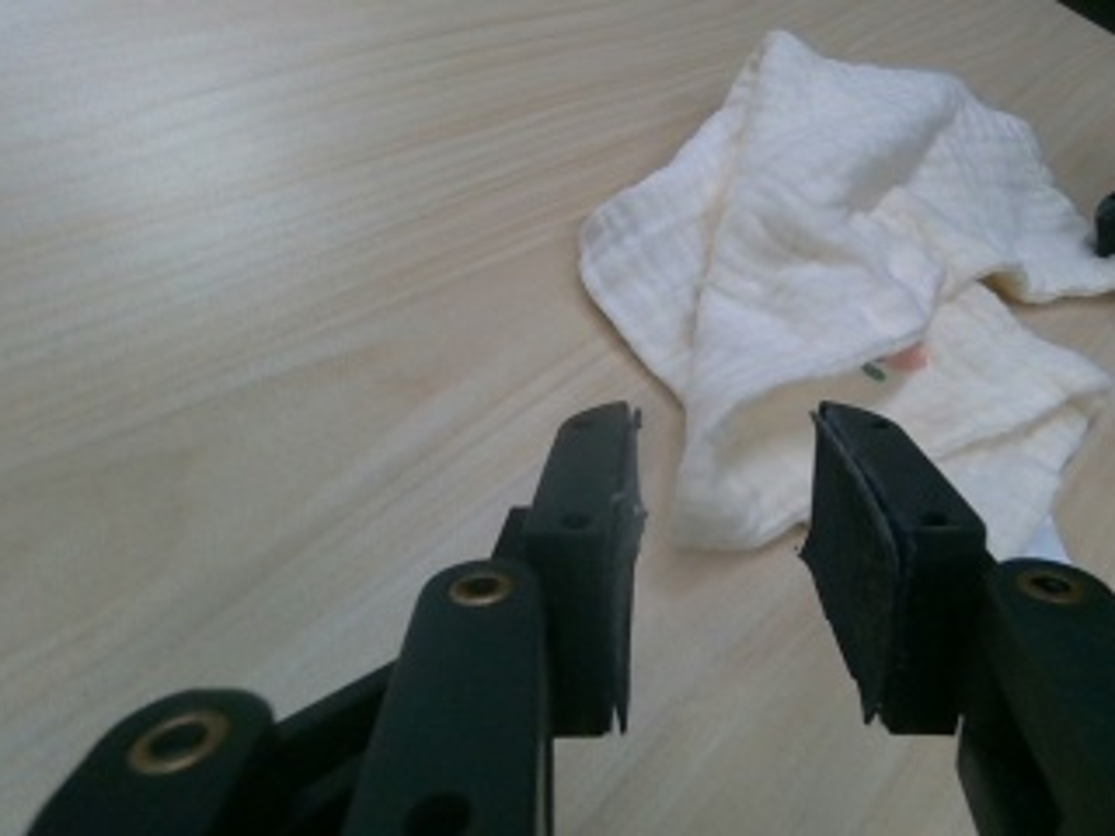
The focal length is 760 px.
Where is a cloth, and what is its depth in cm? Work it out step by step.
Pixel: (792, 259)
Endpoints: (585, 249), (1107, 387)
Apparent size = sqrt((1107 - 585)^2 + (387 - 249)^2) = 540 px
Real size ≈ 16.0 cm
Depth = focal length * real size / apparent size = 760 * 16.0 / 540 = 22.5 cm
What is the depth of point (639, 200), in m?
0.219
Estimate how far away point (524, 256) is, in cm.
21.9
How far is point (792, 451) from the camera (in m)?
0.197
